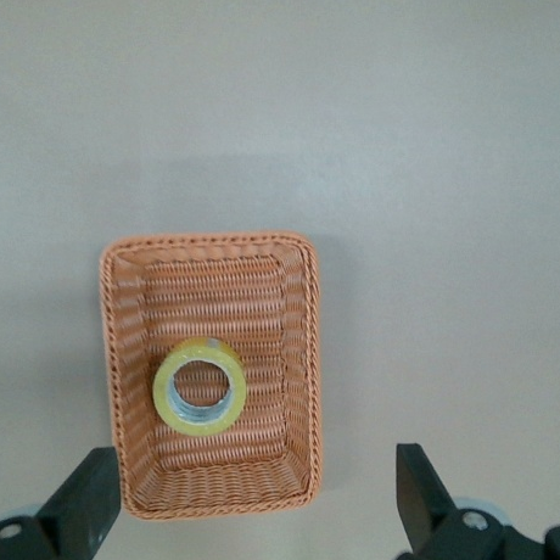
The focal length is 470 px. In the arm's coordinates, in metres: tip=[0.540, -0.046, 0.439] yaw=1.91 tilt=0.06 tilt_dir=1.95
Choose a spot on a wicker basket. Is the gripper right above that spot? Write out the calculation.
Wicker basket: pixel (244, 289)
Spot straight below the gripper: (256, 290)
Offset right in the picture ~ -0.016 m
Offset up in the picture ~ 0.002 m
Picture right, in the arm's axes = (cos(yaw), sin(yaw)) = (cos(1.91), sin(1.91)) = (-0.333, 0.943)
Picture up, in the arm's axes = (-sin(yaw), cos(yaw)) = (-0.943, -0.333)
Move = offset right * picture right + offset up * picture up = -0.016 * (-0.333, 0.943) + 0.002 * (-0.943, -0.333) = (0.003, -0.016) m
Target = tip + move = (0.540, -0.046) + (0.003, -0.016) = (0.543, -0.062) m
Length of the move = sqrt(0.003**2 + (-0.016)**2) = 0.016 m
Lined up (within 0.02 m)? 0.016 < 0.02, so yes
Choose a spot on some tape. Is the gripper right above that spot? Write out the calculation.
Tape: pixel (195, 420)
Spot straight below the gripper: (256, 290)
Offset right in the picture ~ -0.078 m
Offset up in the picture ~ -0.154 m
Picture right, in the arm's axes = (cos(yaw), sin(yaw)) = (cos(1.91), sin(1.91)) = (-0.333, 0.943)
Picture up, in the arm's axes = (-sin(yaw), cos(yaw)) = (-0.943, -0.333)
Move = offset right * picture right + offset up * picture up = -0.078 * (-0.333, 0.943) + (-0.154) * (-0.943, -0.333) = (0.171, -0.022) m
Target = tip + move = (0.540, -0.046) + (0.171, -0.022) = (0.711, -0.068) m
Length of the move = sqrt(0.171**2 + (-0.022)**2) = 0.172 m
Lined up (within 0.02 m)? 0.172 >= 0.02, so no
